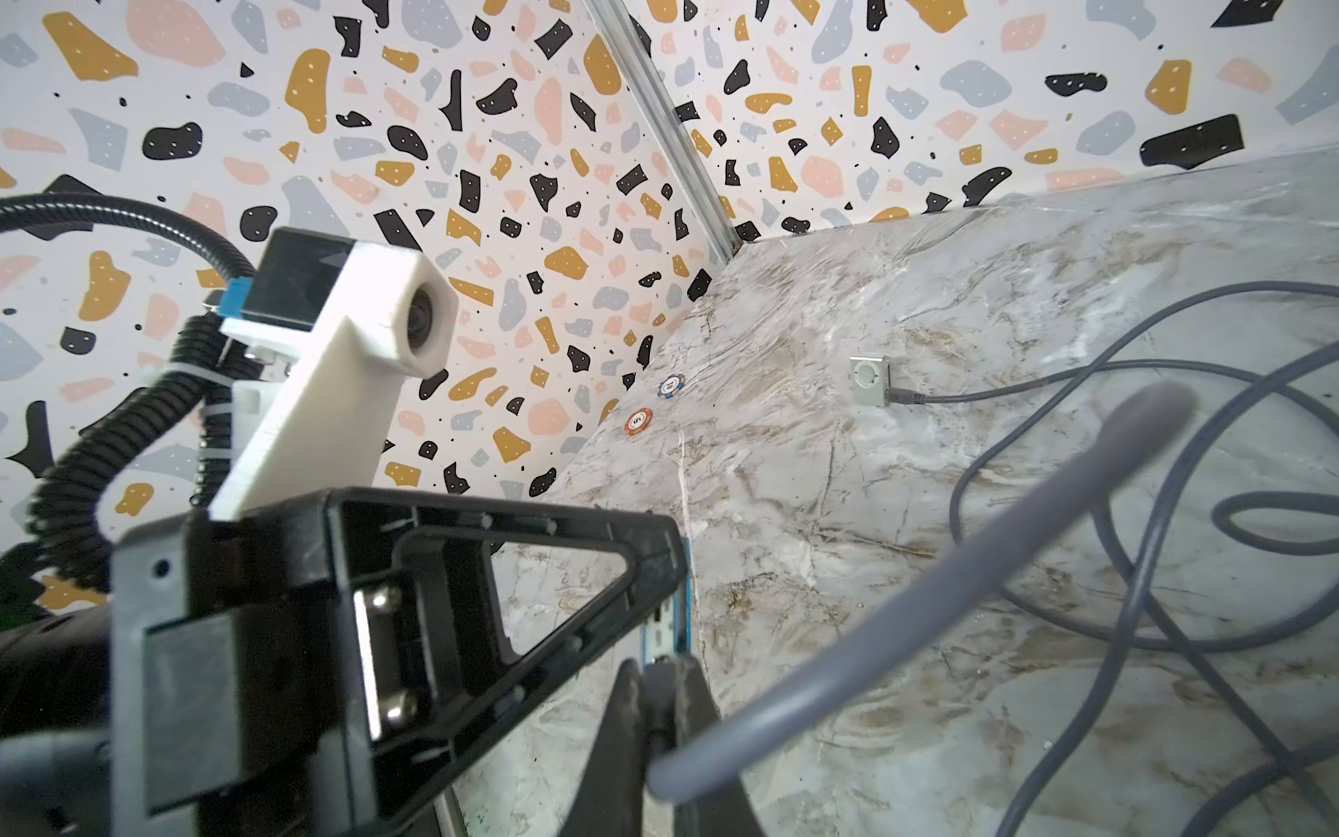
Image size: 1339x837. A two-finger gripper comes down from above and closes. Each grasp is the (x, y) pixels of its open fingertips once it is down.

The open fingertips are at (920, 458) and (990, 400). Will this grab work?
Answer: No

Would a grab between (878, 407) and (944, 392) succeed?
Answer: No

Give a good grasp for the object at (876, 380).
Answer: [[858, 418], [916, 365]]

